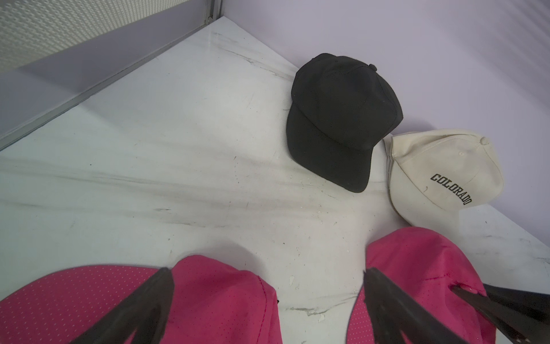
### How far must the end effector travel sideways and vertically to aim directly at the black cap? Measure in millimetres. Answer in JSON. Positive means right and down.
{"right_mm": 125, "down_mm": -25}

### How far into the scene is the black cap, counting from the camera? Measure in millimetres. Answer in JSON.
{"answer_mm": 316}

